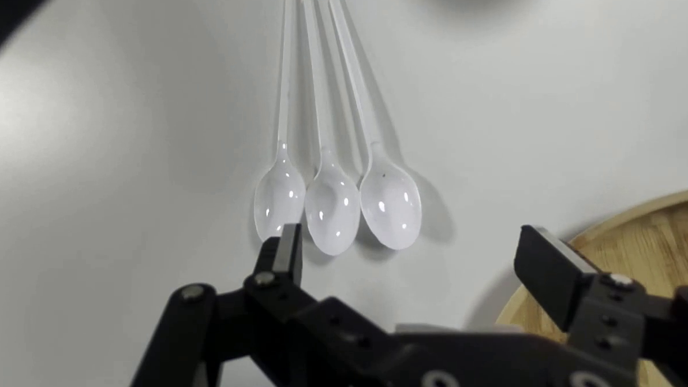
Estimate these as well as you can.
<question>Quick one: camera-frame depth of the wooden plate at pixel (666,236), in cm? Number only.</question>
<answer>25</answer>
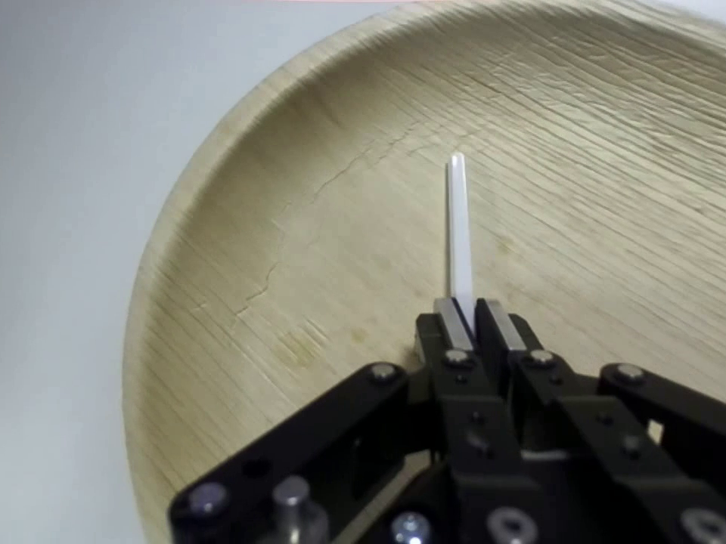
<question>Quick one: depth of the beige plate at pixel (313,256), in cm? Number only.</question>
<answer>19</answer>
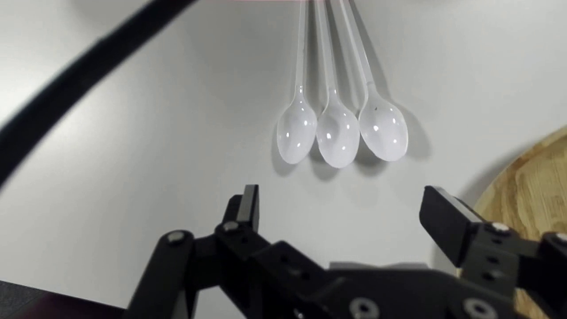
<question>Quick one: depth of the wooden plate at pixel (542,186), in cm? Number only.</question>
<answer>26</answer>
